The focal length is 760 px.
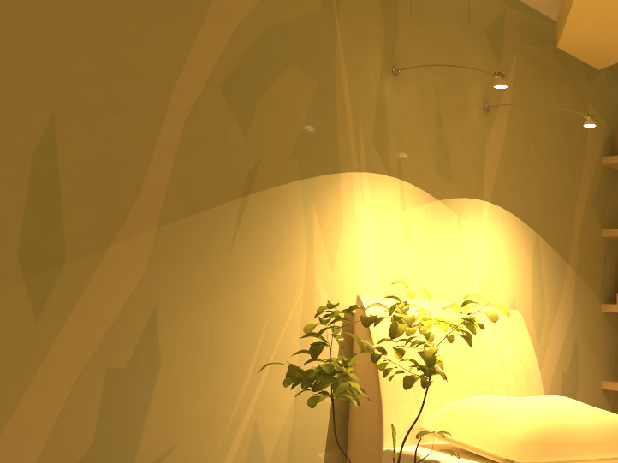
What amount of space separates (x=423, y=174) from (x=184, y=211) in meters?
1.15

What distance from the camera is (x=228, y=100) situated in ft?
8.08

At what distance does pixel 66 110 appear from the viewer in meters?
2.10

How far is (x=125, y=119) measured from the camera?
2216mm

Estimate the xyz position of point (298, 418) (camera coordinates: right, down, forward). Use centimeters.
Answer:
(-4, 63, 260)

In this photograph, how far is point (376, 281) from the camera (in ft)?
9.44

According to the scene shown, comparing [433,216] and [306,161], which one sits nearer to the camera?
[306,161]

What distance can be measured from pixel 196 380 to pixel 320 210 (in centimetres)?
74

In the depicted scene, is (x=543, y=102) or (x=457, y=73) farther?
(x=543, y=102)

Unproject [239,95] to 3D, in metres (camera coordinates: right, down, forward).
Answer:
(-0.23, -0.45, 2.49)

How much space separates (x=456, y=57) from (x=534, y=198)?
2.71 ft

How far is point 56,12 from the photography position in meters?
2.09

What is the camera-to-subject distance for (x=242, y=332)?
2460 mm

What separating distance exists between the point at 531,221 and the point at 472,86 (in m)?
0.74

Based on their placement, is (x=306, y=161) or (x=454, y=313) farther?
(x=454, y=313)

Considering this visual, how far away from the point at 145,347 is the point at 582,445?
1.41 metres

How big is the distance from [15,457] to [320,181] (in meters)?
1.31

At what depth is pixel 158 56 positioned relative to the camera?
230 cm

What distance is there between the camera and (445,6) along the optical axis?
3245mm

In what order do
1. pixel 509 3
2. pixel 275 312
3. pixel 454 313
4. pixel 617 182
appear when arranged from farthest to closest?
1. pixel 617 182
2. pixel 509 3
3. pixel 454 313
4. pixel 275 312

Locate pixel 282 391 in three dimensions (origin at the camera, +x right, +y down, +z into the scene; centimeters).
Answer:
(-9, 53, 256)

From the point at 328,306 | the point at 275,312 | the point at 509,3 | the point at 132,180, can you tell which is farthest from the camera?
the point at 509,3

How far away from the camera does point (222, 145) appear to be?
2440mm
